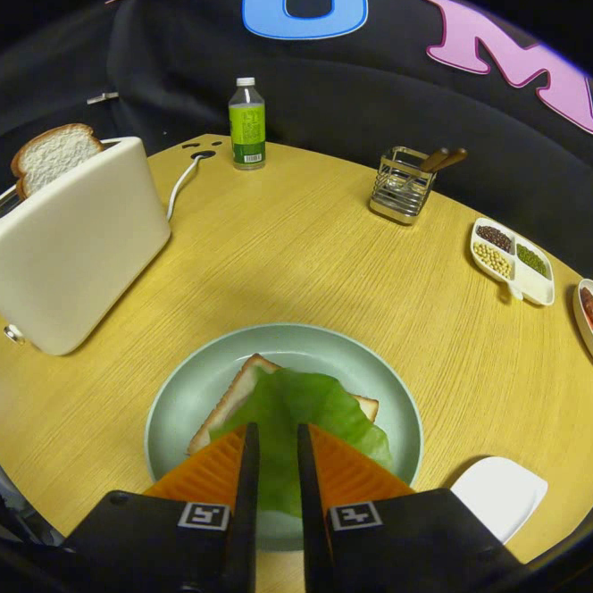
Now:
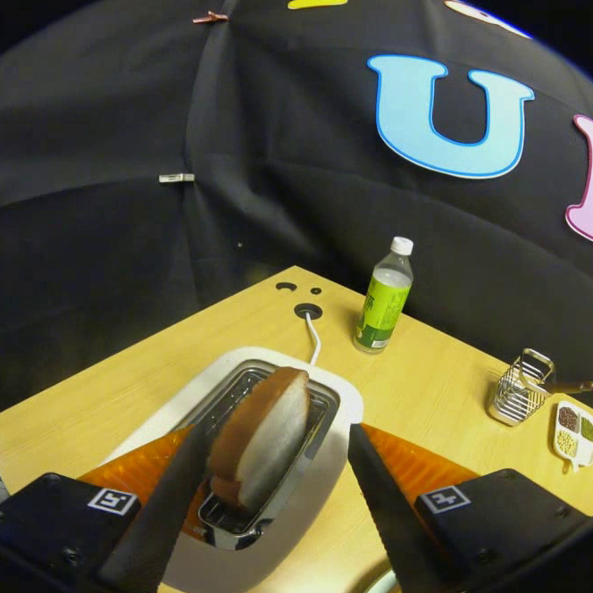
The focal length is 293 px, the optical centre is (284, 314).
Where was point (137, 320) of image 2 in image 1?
hidden
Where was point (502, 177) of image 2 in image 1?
[355, 32]
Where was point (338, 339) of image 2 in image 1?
[220, 166]
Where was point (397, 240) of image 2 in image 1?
[241, 79]
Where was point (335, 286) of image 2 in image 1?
hidden
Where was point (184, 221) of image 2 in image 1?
[114, 128]
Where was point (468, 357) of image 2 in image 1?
[358, 176]
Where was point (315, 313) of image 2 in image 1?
[207, 155]
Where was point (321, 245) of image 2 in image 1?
[223, 115]
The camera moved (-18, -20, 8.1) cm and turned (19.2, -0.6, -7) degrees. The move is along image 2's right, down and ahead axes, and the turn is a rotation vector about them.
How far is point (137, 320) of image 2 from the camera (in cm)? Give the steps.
Match in image 1: hidden, so can't triangulate
Estimated depth ≈ 73.9 cm
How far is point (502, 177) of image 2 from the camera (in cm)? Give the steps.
Match in image 1: (355, 32)
Lens distortion: too large to triangulate
Estimated depth ≈ 35.1 cm
